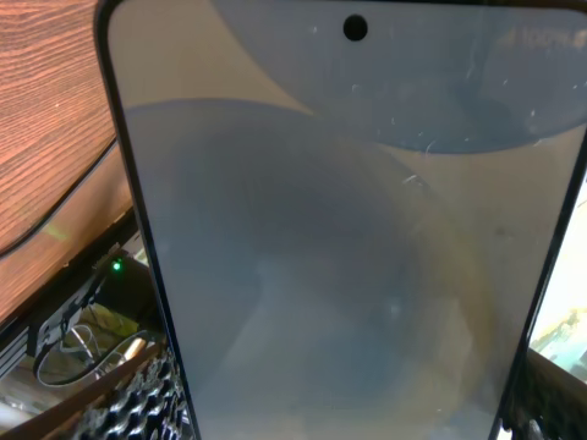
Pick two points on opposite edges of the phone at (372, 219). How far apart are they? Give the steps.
True size ≈ 7.5 cm
Endpoints: (141, 219), (569, 219)
Size in pixels = 569 - 141 = 428 px
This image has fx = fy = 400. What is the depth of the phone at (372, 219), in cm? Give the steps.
Depth = focal length · true size / size in pixels = 400 · 7.5 / 428 = 7.0 cm
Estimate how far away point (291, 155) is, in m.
0.07
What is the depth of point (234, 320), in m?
0.08
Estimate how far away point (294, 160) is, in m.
0.07
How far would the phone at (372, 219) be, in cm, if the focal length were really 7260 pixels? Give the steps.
Depth = focal length · true size / size in pixels = 7260 · 7.5 / 428 = 127.2 cm
